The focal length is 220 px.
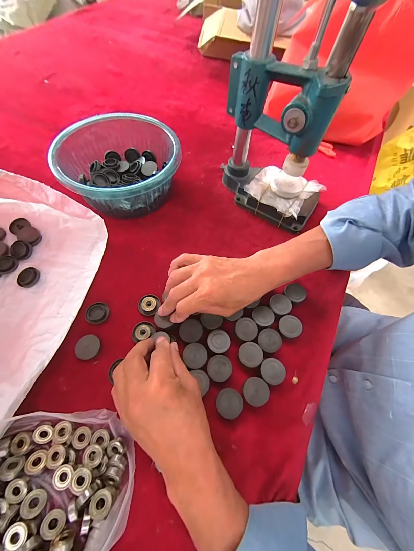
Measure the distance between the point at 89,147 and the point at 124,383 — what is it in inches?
17.45

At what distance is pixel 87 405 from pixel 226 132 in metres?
0.631

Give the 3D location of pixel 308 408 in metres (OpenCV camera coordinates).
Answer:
(0.133, 0.174, 0.282)

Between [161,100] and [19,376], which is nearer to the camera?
[19,376]

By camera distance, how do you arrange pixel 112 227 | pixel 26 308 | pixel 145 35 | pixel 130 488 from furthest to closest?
pixel 145 35
pixel 112 227
pixel 26 308
pixel 130 488

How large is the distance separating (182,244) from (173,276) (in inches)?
4.67

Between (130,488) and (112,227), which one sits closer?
(130,488)

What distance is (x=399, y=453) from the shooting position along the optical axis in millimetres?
230

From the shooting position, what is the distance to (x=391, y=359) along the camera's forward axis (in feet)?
0.895

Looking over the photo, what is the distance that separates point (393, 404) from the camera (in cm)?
26.1

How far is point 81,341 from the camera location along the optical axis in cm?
30.0

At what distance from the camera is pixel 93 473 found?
0.237m

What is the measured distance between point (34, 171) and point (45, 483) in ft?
1.786

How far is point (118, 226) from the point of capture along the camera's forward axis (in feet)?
1.278

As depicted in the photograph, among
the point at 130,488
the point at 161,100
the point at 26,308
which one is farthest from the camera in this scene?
the point at 161,100

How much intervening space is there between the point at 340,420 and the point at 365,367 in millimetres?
111

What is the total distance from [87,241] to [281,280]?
32.8cm

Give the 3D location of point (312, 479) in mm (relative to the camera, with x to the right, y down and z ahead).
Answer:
(170, 329, 348)

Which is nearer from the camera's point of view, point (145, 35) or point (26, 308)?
point (26, 308)

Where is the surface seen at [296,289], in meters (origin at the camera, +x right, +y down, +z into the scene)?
(0.144, 0.022, 0.347)

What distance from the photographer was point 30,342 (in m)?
0.283

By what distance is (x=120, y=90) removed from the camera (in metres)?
0.620

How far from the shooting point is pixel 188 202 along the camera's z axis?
43.2 centimetres
